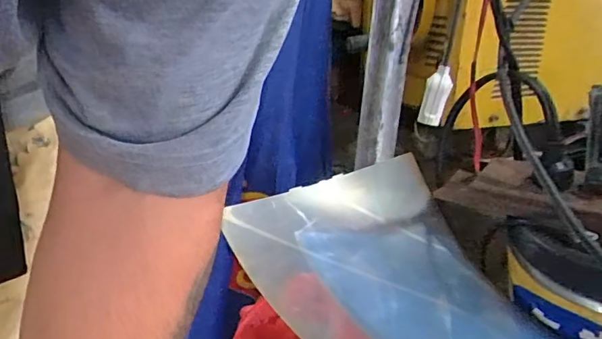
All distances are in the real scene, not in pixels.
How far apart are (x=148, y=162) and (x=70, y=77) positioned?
1.87 inches

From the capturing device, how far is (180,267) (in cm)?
24.0

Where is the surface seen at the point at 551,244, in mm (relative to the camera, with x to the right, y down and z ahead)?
(247, 74, 481)

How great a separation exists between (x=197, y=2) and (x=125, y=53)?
3.5cm

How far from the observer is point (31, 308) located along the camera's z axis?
0.26m

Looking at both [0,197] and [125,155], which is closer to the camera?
[125,155]

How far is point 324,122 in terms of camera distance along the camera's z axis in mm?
824

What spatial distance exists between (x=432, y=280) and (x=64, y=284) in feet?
1.40

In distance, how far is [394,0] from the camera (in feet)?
1.74

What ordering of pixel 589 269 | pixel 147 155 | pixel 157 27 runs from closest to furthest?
pixel 157 27 → pixel 147 155 → pixel 589 269

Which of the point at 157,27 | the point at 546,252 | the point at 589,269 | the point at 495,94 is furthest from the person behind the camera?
the point at 495,94

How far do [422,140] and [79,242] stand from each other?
2.137 ft

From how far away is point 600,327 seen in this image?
467 millimetres

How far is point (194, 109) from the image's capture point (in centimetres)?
21.6

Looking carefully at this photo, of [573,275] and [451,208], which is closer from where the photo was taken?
[573,275]

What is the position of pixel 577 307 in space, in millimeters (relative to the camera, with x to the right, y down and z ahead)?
(269, 134, 475)

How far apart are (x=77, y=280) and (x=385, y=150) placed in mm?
421

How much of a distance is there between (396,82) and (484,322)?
296 mm

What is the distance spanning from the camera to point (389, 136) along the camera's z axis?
59.0cm

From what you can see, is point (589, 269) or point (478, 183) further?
point (478, 183)

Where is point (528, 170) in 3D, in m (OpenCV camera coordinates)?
(0.239, 0.001, 0.512)

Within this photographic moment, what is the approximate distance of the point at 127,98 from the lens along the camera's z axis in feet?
0.68

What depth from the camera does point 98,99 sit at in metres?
0.21
